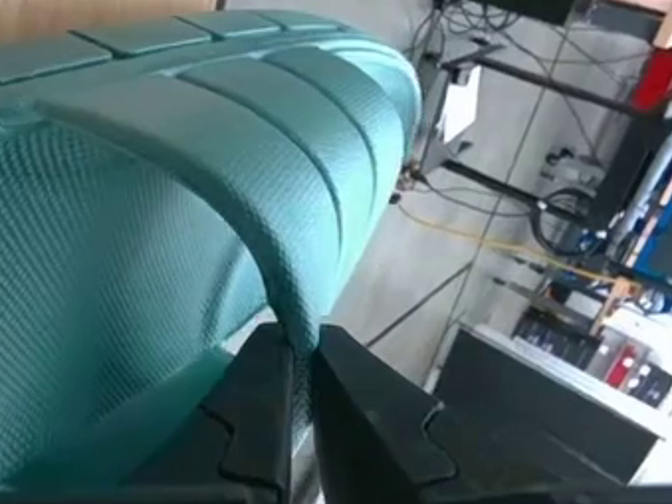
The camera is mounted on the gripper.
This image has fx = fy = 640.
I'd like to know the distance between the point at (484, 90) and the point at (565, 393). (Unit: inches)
Approx. 110.2 in.
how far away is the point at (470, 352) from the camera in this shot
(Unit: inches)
Approx. 203.5 in.
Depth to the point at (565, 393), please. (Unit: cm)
Approx. 494.7 cm.
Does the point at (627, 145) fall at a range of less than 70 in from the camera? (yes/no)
No.
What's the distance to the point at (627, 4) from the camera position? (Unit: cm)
Approx. 255.4 cm.
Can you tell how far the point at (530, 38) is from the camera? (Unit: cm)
Approx. 301.0 cm.
